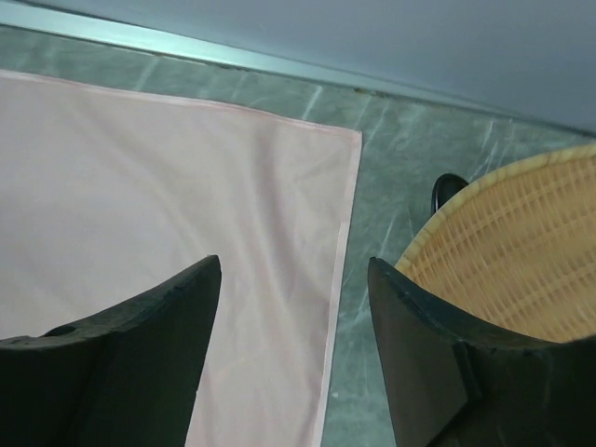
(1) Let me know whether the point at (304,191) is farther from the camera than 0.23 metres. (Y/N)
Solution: Y.
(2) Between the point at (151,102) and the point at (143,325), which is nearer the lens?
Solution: The point at (143,325).
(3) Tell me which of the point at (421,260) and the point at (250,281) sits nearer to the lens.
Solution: The point at (421,260).
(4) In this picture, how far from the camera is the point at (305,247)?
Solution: 0.326 metres.
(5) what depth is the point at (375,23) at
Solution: 0.253 metres.
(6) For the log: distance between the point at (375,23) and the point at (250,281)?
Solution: 0.225 metres.
